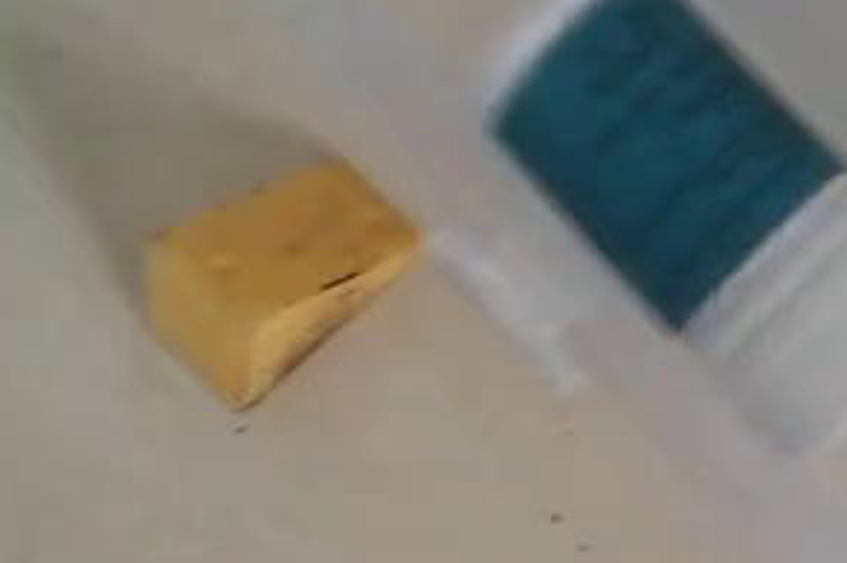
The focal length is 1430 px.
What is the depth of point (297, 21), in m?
0.395
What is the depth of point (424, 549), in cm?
37.4
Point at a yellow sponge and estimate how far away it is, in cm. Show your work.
Pixel: (262, 274)
Opposite edges: (173, 348), (365, 180)
Size in the image = √((365 - 173)² + (348 - 180)²) = 255 px
Actual size ≈ 6.6 cm
Distance = focal length × actual size / size in the image = 1430 × 6.6 / 255 = 37.0 cm
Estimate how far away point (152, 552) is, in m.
0.369
